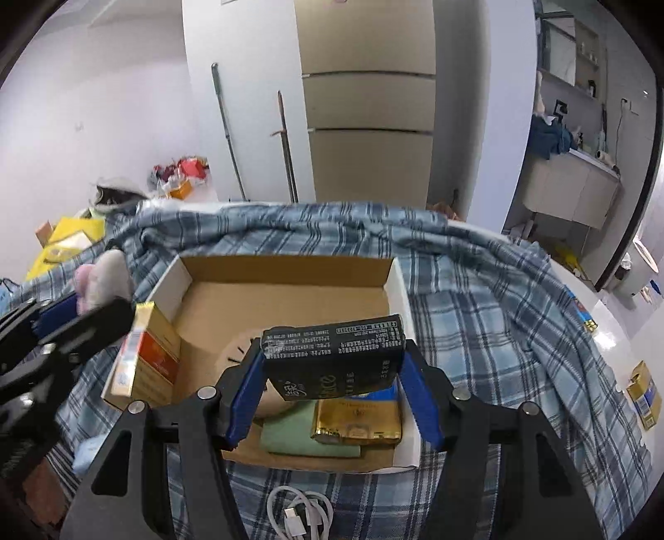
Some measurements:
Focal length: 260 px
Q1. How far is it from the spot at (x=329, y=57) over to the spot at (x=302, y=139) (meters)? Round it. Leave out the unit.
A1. 0.73

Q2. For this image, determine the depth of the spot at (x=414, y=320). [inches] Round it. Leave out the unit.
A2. 9

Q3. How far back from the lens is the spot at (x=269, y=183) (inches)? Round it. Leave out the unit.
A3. 66

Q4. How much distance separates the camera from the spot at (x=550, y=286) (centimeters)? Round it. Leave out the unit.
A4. 19

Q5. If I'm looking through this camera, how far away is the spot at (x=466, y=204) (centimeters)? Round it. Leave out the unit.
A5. 116

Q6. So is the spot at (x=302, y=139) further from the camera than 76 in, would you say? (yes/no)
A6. no

